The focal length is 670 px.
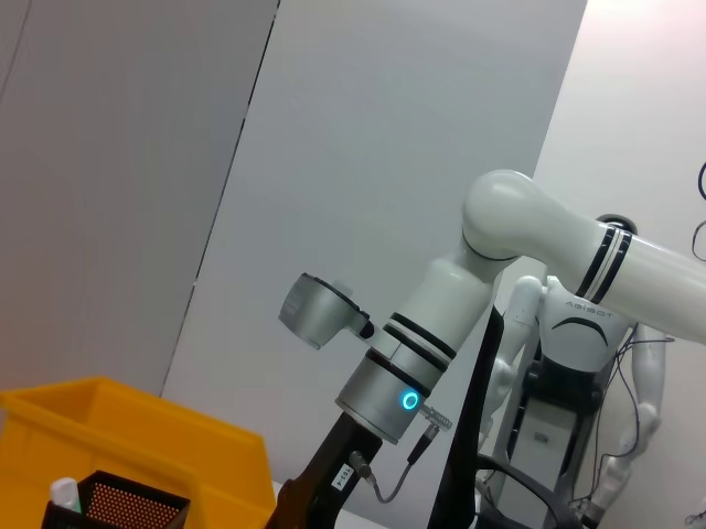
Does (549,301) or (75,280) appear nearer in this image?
(75,280)

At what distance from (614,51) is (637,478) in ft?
5.203

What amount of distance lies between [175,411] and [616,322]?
1900 millimetres

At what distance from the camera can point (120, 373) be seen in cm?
81.8

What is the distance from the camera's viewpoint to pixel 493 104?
0.871 meters

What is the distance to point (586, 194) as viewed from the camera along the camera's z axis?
2442 mm

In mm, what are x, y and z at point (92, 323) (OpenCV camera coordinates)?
(-275, 61, 734)

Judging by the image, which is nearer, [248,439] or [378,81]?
[248,439]

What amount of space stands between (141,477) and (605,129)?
7.513 feet

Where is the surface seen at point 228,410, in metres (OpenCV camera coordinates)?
(-0.159, 0.196, 0.921)

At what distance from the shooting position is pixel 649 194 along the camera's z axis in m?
2.401

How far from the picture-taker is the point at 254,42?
89.7 centimetres

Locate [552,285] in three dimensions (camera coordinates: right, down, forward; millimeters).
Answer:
(714, 64, 2334)

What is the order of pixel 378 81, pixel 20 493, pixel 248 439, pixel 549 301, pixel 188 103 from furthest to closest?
1. pixel 549 301
2. pixel 378 81
3. pixel 188 103
4. pixel 248 439
5. pixel 20 493

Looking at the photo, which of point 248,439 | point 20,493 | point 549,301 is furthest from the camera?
point 549,301

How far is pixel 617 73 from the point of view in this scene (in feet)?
7.928

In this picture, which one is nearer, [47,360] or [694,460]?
[47,360]

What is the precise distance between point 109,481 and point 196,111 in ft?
1.564

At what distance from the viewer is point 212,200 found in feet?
2.995

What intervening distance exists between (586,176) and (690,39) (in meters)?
0.586

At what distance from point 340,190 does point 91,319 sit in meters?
0.357

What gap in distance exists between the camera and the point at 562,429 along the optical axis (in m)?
2.422

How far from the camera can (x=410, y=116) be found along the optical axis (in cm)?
89.0
